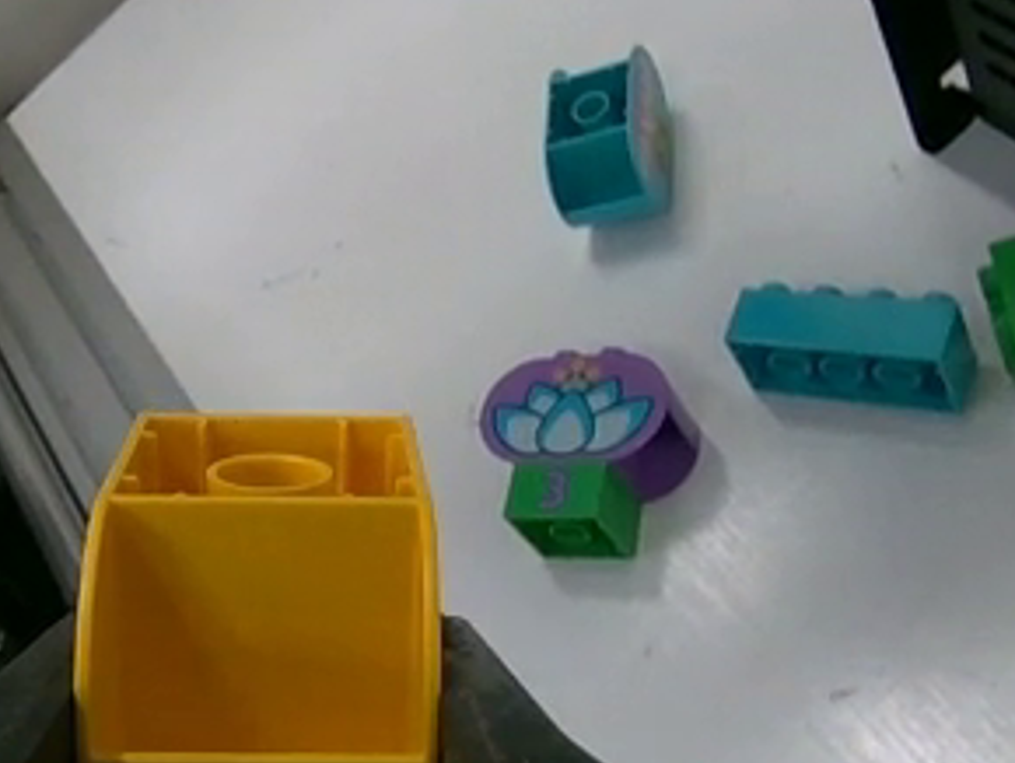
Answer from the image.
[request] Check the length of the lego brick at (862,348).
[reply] 66 mm
